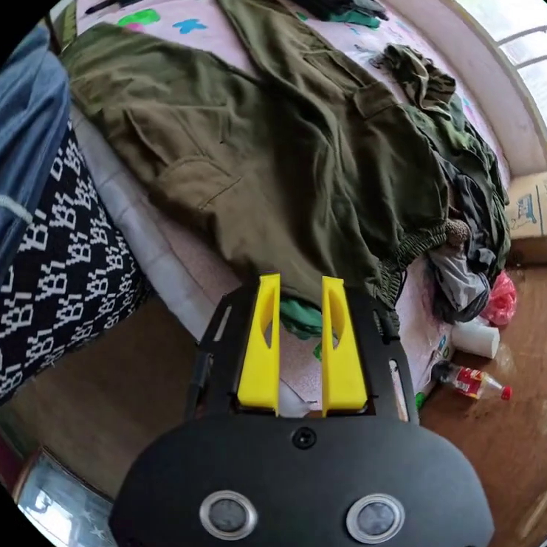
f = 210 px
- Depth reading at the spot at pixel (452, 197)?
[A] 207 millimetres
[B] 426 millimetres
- B
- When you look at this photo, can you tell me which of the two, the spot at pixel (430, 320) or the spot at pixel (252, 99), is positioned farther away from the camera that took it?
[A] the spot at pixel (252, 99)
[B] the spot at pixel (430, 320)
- B
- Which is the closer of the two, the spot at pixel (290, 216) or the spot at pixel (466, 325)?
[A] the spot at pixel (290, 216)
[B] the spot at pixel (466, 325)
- A
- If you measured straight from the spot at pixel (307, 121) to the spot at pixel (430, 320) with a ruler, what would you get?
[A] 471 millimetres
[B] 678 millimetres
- B
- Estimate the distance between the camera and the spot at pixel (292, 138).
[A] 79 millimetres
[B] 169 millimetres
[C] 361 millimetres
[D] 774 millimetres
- C
